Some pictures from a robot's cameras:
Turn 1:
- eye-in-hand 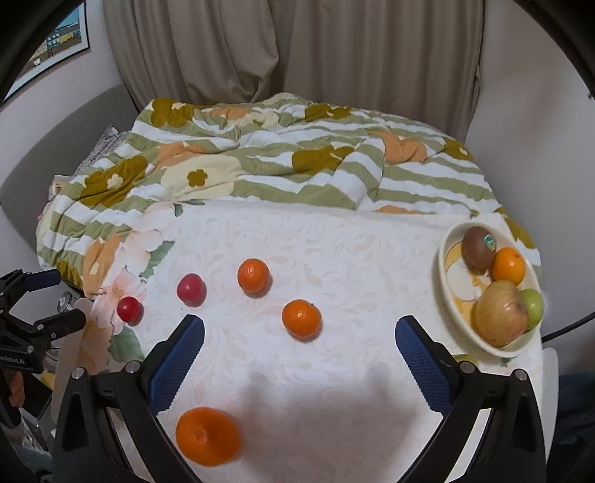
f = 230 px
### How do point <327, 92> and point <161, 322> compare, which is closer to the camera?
point <161, 322>

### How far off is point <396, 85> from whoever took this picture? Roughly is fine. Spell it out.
nine hundred twenty-nine millimetres

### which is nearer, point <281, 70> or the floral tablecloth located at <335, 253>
the floral tablecloth located at <335, 253>

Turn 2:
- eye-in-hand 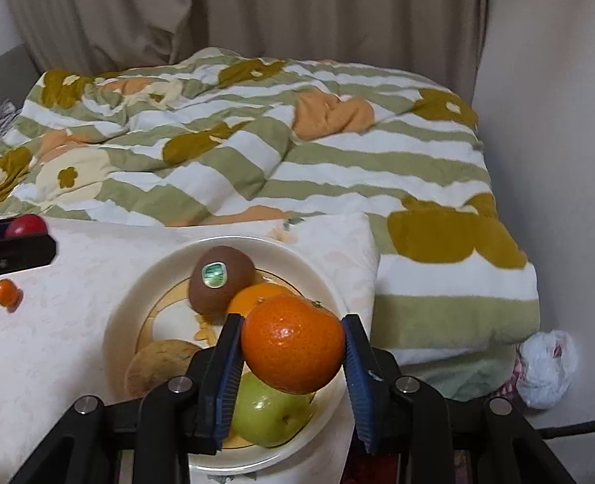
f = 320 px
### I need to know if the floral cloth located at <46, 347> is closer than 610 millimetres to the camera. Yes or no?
yes

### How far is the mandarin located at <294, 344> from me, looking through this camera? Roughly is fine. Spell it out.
ninety-seven millimetres

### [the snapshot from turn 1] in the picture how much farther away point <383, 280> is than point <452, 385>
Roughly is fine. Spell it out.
one hundred ninety-five millimetres

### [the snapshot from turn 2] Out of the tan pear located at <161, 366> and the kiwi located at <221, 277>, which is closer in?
the tan pear

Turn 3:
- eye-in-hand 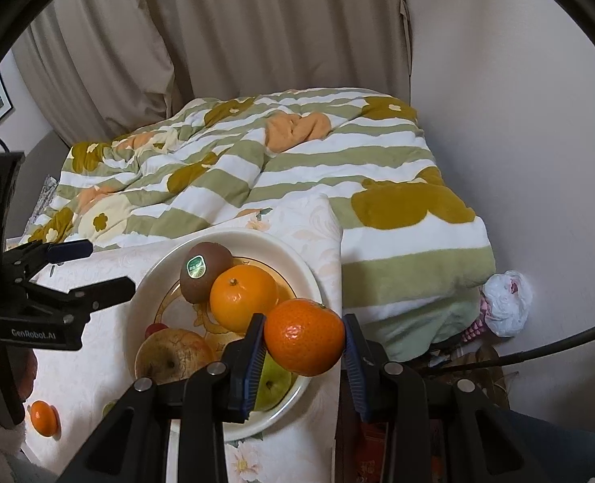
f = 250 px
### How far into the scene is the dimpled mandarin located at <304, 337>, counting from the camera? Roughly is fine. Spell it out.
ninety-five millimetres

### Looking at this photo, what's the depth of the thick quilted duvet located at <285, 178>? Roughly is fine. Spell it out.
six hundred thirty-five millimetres

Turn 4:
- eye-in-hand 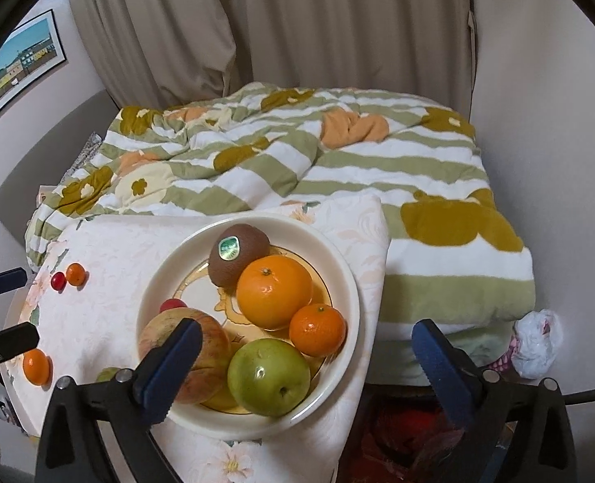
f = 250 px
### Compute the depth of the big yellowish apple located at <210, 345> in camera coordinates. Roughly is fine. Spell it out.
one hundred forty-six millimetres

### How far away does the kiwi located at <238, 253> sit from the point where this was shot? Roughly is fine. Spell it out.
two hundred two millimetres

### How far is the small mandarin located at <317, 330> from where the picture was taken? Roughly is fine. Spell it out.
one hundred forty-nine millimetres

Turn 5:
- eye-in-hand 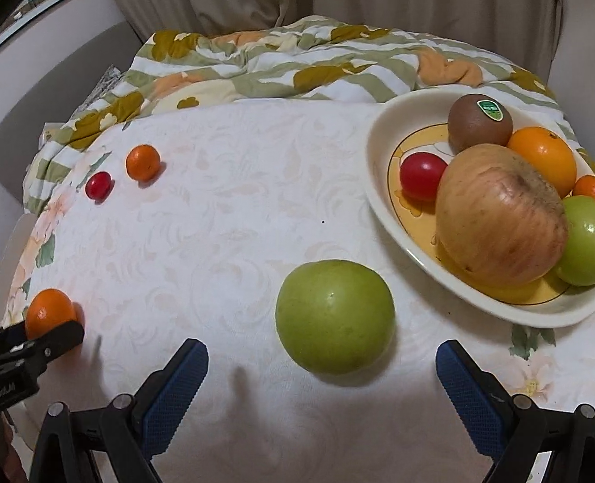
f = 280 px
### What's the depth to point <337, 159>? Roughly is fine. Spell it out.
two hundred millimetres

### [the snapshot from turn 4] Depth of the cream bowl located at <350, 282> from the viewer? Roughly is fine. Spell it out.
one hundred eighty-one millimetres

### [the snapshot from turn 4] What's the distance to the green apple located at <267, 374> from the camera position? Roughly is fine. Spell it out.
one hundred thirty-one millimetres

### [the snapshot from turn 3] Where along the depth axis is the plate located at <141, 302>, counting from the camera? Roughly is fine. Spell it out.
two hundred nineteen millimetres

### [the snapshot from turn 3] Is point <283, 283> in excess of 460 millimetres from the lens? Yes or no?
no

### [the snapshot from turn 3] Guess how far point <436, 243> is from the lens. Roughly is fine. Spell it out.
three hundred forty-three millimetres

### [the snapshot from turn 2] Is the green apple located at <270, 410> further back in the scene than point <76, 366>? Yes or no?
no

